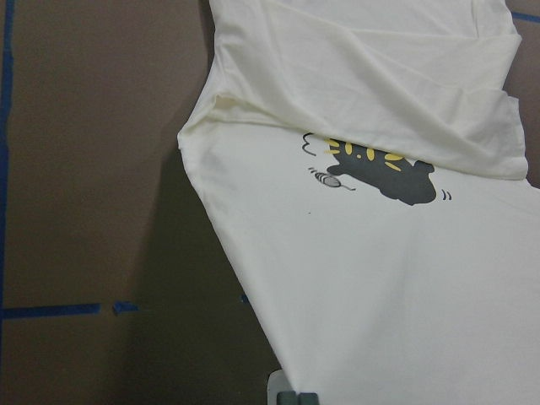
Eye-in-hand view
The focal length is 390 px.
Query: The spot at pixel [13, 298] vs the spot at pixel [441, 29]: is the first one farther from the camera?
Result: No.
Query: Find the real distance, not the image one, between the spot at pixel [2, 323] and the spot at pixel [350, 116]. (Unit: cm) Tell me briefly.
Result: 42.3 centimetres
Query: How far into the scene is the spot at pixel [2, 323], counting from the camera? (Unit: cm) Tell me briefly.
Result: Estimated at 37.0 centimetres.
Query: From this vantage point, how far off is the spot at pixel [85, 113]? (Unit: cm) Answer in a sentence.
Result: That's 40.7 centimetres.
